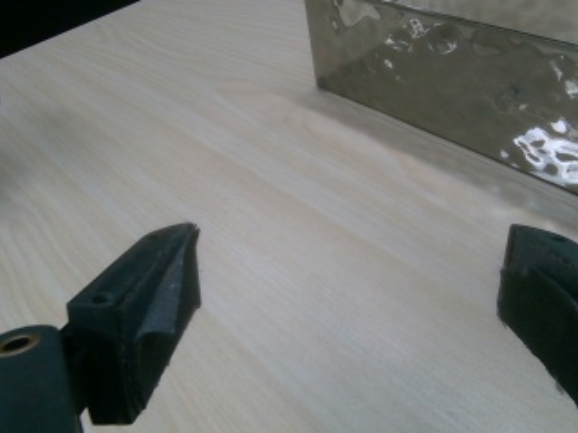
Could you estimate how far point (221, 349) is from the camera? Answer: 17.9 cm
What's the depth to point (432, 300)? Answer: 17.6 cm
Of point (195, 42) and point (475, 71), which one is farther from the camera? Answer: point (195, 42)
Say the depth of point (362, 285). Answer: 18.8 cm
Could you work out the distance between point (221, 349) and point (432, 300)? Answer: 9.9 cm
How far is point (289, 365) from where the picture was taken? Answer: 16.8 cm
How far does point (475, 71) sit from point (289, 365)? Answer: 17.3 cm
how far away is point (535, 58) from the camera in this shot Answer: 17.2 cm
